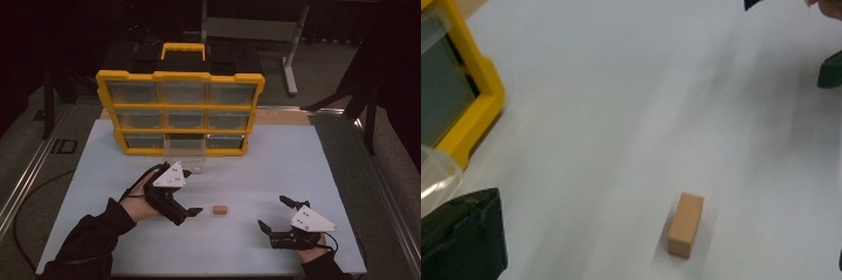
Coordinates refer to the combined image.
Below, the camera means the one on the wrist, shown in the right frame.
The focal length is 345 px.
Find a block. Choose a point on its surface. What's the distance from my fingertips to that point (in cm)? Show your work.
Where the fingertips would meet: at (670, 213), depth: about 11.4 cm
Block: at (685, 223), depth: about 21.7 cm
Forward = object depth - fingertip depth = 21.7 - 11.4 = 10.3 cm
Right of the fingertips: about 1.9 cm
Down from the fingertips: about 1.4 cm
Total distance = sqrt(forward^2 + right^2 + down^2) = sqrt(10.3^2 + 1.9^2 + 1.4^2) = 10.6 cm
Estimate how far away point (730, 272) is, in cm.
22.2
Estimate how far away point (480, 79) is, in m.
0.289
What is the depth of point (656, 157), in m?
0.281
